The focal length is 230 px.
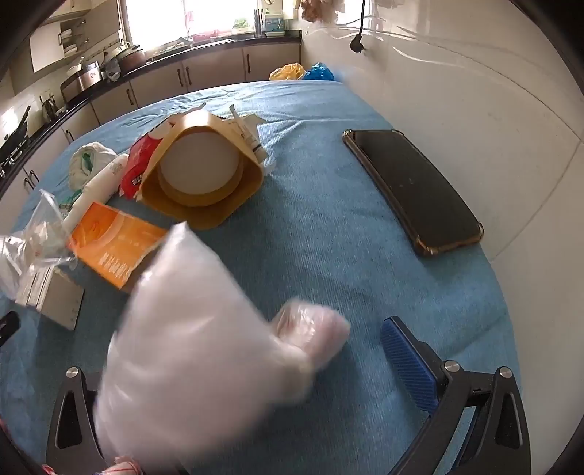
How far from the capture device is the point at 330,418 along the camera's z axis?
0.278 ft

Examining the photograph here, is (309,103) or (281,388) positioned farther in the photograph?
(309,103)

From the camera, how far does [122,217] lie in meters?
0.126

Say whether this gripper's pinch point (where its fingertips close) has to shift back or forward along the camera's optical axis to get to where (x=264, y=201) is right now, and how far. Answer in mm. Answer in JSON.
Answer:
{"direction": "forward", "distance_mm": 34}

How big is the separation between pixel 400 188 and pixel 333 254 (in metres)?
0.089

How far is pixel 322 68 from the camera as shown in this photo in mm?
584

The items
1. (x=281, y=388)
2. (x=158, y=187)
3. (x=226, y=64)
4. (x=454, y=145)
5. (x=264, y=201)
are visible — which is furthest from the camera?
(x=226, y=64)

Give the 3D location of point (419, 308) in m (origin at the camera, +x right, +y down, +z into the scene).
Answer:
(0.079, 0.034, 0.115)

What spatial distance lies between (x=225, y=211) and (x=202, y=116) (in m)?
0.068

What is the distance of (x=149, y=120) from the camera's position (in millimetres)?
285

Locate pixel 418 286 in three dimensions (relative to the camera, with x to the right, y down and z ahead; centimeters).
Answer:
(8.3, 2.1, 12.3)

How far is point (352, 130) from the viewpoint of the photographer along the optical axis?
8.45 inches

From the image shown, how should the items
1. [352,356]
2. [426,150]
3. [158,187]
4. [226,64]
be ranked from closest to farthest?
[352,356]
[158,187]
[426,150]
[226,64]

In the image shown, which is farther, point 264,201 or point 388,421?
point 264,201

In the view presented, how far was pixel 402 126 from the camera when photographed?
0.376 metres

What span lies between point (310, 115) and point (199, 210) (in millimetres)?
202

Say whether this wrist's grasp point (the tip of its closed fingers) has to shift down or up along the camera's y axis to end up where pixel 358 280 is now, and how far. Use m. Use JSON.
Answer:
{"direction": "up", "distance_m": 0.020}

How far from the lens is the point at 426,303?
11.7 cm

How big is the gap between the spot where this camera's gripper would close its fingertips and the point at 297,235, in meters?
0.050

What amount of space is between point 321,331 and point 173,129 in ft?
0.430

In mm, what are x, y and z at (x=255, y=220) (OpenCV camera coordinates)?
(-22, -22, 153)

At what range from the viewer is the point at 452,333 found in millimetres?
104

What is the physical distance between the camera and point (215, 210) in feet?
0.501

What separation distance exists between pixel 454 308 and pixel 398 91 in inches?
18.06

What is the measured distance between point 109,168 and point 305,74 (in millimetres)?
748

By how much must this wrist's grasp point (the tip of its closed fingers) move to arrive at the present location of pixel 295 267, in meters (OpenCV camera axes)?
(0.003, -0.027, 0.003)
